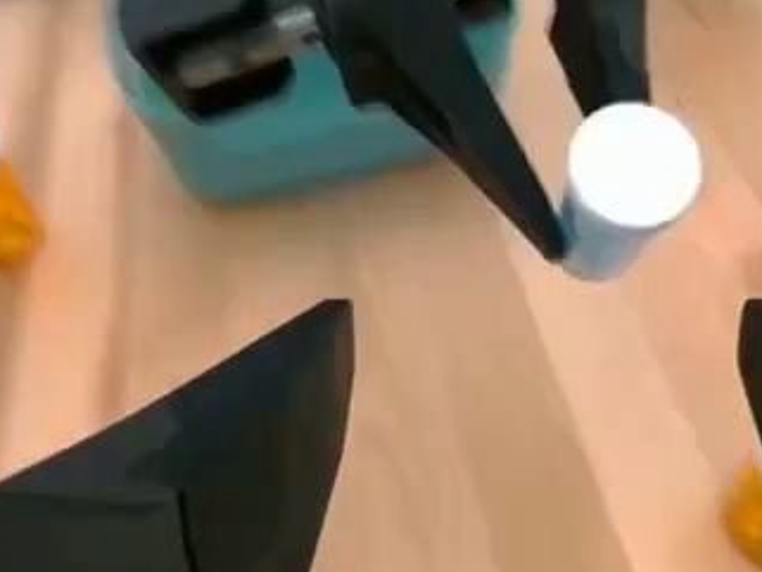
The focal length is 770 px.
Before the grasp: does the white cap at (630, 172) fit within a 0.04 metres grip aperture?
yes

